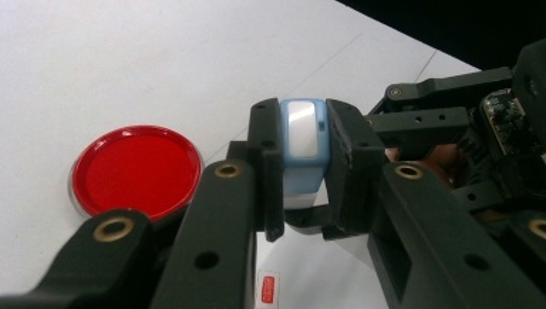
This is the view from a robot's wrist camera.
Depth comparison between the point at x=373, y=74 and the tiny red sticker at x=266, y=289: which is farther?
the point at x=373, y=74
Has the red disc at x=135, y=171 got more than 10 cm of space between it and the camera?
yes
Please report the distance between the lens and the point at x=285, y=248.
19.4 cm
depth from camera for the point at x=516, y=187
11.3 cm
